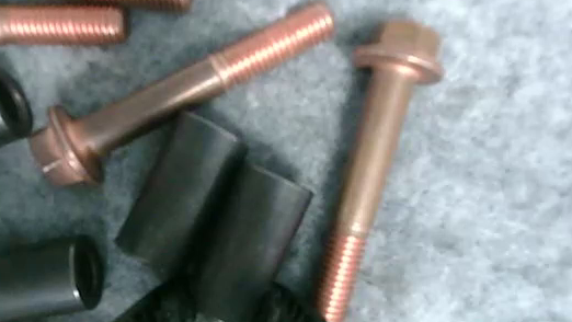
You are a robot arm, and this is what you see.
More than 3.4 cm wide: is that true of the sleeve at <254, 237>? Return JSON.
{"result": false}
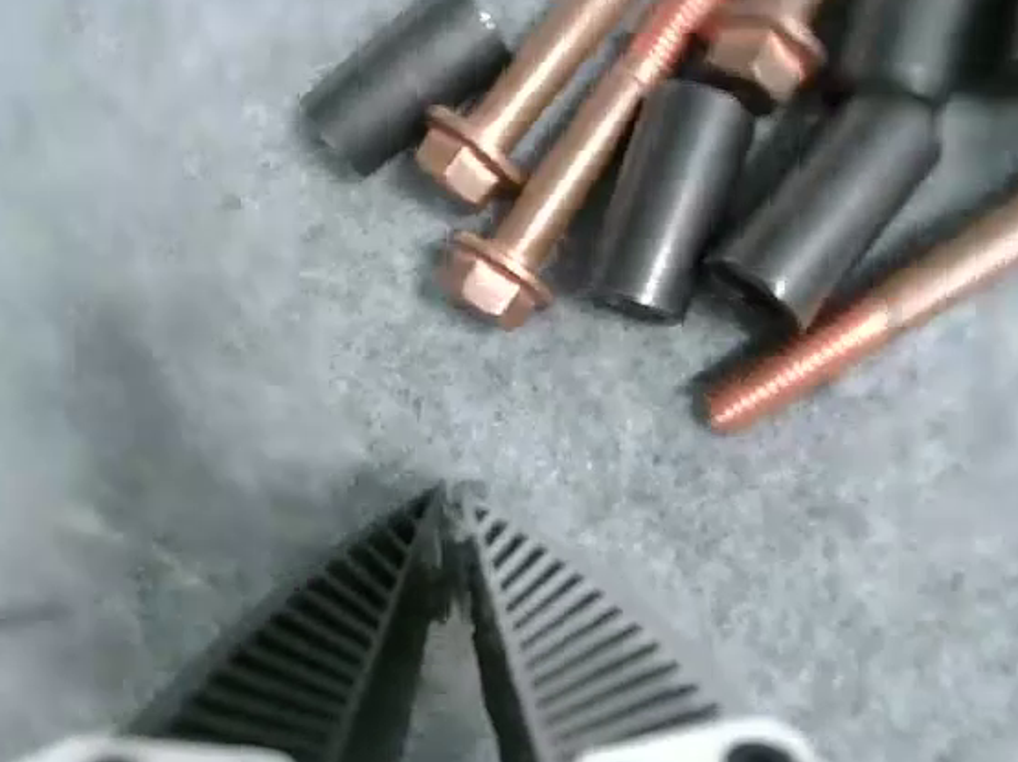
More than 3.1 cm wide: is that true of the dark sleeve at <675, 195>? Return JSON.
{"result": false}
